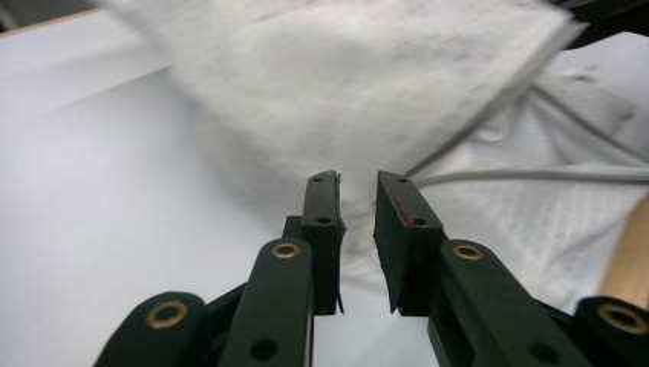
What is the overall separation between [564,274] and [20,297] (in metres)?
0.263

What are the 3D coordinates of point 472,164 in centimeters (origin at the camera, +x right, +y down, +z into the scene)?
(9.6, -1.3, 21.6)

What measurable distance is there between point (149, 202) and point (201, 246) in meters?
0.048

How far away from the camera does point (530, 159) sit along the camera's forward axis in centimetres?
22.3

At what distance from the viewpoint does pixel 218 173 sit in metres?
0.205

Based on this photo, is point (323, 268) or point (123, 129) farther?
point (123, 129)

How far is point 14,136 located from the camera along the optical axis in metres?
0.229

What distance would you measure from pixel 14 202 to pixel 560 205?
0.318 m

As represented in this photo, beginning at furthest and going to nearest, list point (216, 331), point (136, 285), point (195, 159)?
point (195, 159) > point (136, 285) > point (216, 331)

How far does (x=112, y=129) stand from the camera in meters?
0.235

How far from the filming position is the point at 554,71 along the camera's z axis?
29.5 centimetres

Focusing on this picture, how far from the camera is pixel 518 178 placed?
208mm

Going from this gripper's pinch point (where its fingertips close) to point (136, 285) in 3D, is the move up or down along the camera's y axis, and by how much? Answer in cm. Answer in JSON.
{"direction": "down", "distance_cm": 4.1}

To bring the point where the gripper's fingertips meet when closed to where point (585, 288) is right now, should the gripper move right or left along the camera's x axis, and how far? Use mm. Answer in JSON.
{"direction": "right", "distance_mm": 118}

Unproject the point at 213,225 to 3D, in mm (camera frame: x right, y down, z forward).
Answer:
(-60, 23, 180)

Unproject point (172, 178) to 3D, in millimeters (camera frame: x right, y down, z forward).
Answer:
(-93, -4, 203)

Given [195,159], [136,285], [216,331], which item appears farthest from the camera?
[195,159]

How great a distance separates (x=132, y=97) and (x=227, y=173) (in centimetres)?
12.4

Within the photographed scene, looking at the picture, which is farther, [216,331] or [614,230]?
[614,230]

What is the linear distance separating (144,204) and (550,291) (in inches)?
8.65

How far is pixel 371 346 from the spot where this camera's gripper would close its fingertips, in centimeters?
6.9

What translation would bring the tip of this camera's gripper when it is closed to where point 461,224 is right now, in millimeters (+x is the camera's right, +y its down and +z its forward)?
(69, 16, 77)

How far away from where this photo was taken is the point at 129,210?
0.188 metres

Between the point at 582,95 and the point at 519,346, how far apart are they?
1.001ft

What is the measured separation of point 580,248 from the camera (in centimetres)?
17.5

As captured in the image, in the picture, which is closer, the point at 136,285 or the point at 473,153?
the point at 136,285

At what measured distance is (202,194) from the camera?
194mm
